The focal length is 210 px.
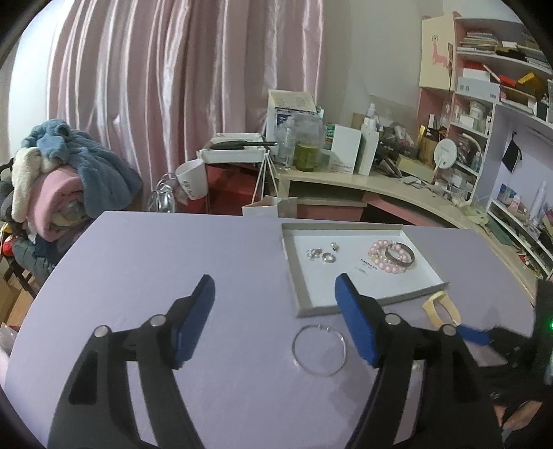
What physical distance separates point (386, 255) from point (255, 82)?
936 mm

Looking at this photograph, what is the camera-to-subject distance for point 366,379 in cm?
18.4

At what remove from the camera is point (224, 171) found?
79.4cm

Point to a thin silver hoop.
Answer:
(319, 351)

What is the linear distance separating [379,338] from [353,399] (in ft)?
0.604

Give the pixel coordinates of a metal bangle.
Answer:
[401,257]

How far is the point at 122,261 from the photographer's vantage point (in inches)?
11.81

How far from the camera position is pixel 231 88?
790 millimetres

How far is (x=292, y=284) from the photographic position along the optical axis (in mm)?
278

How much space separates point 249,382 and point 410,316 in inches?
9.84

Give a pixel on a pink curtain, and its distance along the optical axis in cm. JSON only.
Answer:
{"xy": [173, 86], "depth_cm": 70.6}

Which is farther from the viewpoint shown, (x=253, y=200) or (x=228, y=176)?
(x=228, y=176)

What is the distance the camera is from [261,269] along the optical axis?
0.329 metres

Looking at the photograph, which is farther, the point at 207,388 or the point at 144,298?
the point at 144,298

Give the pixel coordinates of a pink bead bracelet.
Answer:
(377, 257)

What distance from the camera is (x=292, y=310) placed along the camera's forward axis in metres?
0.269

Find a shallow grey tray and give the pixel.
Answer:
(294, 273)

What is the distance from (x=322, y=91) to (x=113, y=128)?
3.659 ft

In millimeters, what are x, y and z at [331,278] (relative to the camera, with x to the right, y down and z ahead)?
(88, 84, 322)

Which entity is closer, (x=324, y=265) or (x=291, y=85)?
(x=324, y=265)

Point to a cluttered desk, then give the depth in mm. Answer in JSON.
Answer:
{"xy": [362, 179], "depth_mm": 788}

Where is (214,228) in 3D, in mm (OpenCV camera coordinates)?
(-122, 5, 411)

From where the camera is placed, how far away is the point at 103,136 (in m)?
0.796
